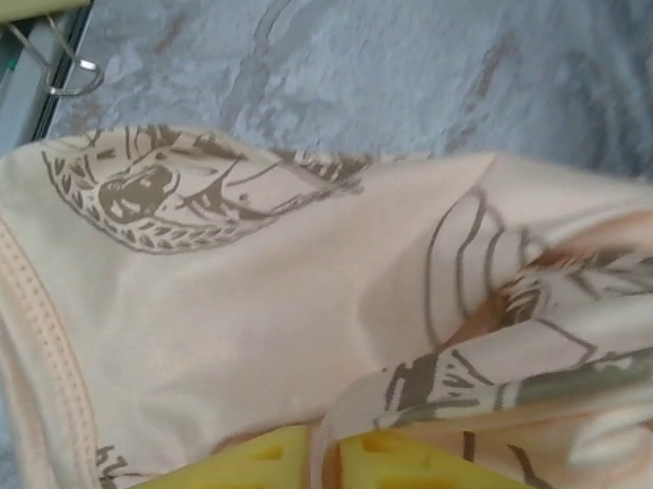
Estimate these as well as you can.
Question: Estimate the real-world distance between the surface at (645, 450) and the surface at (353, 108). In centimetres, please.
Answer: 17.8 cm

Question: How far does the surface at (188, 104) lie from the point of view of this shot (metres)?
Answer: 0.204 m

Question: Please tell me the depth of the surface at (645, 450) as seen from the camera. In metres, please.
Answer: 0.097 m

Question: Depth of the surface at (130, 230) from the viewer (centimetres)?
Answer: 15.3 cm

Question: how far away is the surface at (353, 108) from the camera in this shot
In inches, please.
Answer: 9.3 in

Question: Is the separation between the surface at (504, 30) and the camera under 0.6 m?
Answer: Yes

